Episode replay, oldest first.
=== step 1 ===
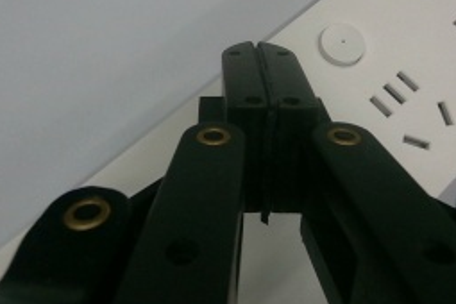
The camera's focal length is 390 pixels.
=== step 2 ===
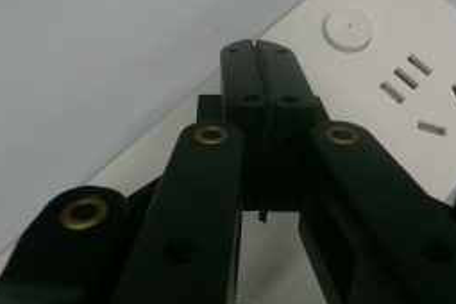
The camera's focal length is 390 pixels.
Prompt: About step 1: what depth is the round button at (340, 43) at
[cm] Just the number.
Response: 12

